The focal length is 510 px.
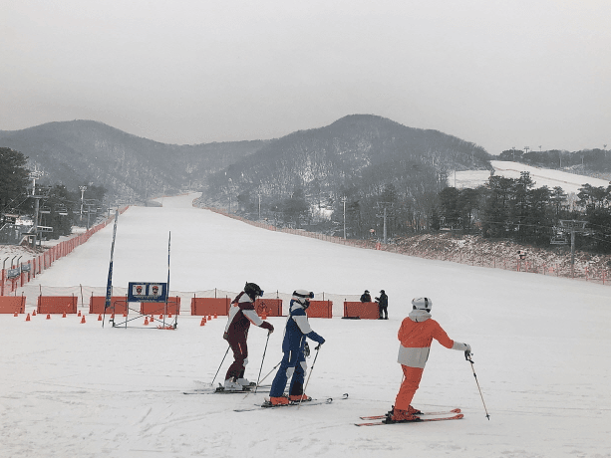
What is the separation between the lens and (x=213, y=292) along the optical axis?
25.6m

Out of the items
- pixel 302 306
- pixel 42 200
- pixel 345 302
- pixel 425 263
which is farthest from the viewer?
pixel 42 200

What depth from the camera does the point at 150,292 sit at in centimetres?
1700

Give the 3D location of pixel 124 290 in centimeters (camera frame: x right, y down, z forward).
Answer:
(-878, 297, 2455)

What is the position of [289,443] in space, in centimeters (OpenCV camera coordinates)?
(-18, 241, 575)

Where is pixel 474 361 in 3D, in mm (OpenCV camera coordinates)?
(3761, 2960, 11541)

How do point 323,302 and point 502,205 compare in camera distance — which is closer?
point 323,302

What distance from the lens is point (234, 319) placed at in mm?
7889

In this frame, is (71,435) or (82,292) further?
(82,292)

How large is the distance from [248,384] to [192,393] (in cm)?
87

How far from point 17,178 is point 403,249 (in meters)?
50.0

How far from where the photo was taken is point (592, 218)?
62.5 meters

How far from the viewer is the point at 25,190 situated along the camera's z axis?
6107 centimetres

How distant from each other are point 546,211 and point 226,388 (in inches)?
2758

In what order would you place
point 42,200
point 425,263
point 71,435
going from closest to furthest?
point 71,435 < point 425,263 < point 42,200

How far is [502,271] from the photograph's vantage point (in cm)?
4219

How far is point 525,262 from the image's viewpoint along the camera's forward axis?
186 ft

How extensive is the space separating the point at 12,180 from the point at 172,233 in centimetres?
1886

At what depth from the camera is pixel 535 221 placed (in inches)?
2600

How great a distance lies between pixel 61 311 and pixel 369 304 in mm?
12624

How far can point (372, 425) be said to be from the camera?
6.47 metres

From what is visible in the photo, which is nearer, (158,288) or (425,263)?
(158,288)

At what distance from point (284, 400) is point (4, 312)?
55.5 ft
